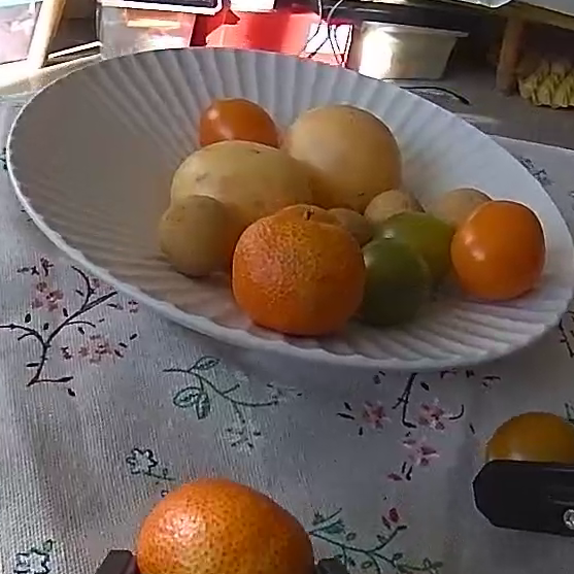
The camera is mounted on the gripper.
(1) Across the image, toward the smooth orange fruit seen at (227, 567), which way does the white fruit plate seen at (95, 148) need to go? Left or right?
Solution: Right.
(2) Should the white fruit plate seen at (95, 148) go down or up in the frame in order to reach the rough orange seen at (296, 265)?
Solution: Down.
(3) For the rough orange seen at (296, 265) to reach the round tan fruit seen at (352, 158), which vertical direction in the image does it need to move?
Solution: Up.
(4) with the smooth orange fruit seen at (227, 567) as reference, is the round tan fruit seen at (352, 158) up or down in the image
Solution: Up.
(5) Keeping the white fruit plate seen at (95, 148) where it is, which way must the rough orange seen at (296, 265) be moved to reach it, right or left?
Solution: Left.
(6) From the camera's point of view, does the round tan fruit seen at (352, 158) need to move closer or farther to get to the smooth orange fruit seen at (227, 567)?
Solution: Closer.
